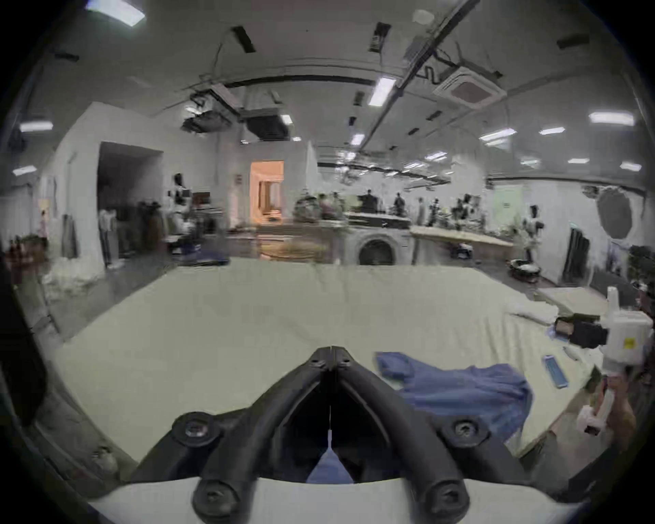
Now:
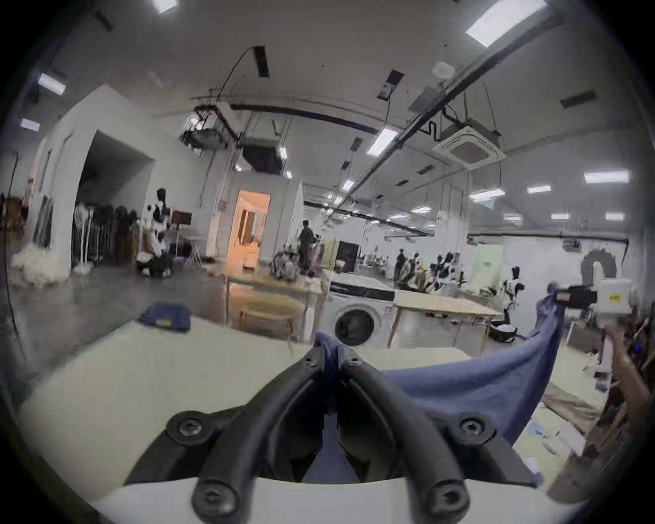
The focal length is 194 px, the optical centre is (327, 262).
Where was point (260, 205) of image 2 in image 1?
[274, 173]
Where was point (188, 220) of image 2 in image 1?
[207, 199]
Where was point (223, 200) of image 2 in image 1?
[237, 174]
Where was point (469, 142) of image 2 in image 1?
[468, 82]
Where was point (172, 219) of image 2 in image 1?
[193, 200]
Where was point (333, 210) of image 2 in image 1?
[348, 167]
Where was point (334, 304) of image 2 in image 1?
[354, 236]
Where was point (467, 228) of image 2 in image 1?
[483, 171]
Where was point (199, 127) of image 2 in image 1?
[198, 113]
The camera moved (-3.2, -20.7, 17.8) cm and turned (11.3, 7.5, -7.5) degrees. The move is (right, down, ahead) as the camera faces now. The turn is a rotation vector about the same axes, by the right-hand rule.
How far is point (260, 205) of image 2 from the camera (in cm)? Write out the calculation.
Same point in image 1: (274, 173)
Lens distortion: too large to triangulate
Depth by eye ≈ 637.8 cm
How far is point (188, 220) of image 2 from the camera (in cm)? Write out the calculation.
Same point in image 1: (207, 199)
Lens distortion: too large to triangulate
Depth by eye ≈ 446.1 cm
